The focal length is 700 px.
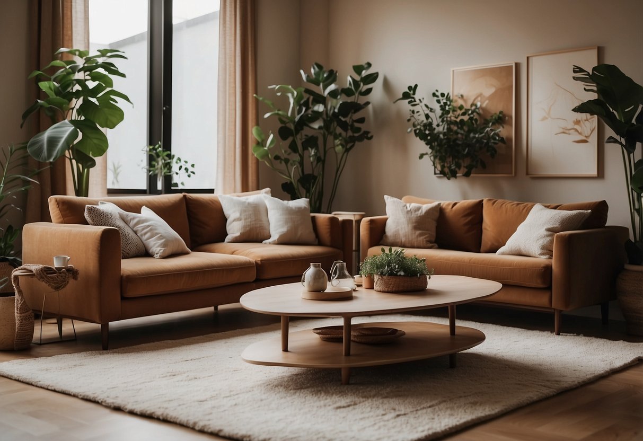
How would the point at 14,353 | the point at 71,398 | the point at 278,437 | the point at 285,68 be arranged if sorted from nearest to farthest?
the point at 278,437
the point at 71,398
the point at 14,353
the point at 285,68

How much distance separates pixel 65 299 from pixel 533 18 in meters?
4.02

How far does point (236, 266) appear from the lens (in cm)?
456

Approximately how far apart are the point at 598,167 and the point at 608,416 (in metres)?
2.77

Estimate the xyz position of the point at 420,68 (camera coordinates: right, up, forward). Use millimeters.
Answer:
(875, 1353, 6227)

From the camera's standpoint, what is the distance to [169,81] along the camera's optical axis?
19.9ft

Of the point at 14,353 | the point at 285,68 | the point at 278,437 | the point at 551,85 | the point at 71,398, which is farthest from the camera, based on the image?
the point at 285,68

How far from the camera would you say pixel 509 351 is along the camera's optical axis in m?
3.87

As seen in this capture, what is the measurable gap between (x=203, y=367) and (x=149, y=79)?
3291 millimetres

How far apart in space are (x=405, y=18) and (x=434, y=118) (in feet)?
3.36

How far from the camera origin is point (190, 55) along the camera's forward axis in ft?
20.6

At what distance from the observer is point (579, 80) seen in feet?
15.5

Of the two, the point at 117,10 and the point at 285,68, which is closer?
the point at 117,10

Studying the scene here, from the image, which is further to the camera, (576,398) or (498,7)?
(498,7)

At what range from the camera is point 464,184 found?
234 inches

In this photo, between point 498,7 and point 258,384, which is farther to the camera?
point 498,7

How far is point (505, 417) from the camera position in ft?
9.11

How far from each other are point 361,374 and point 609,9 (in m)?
3.40

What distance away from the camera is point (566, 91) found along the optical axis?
17.4 feet

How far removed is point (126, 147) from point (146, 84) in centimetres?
60

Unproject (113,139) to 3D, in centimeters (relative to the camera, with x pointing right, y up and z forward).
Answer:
(-171, 66, 575)

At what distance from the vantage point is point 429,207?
5469 mm

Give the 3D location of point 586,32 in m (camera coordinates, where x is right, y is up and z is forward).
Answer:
(1.97, 1.40, 5.21)
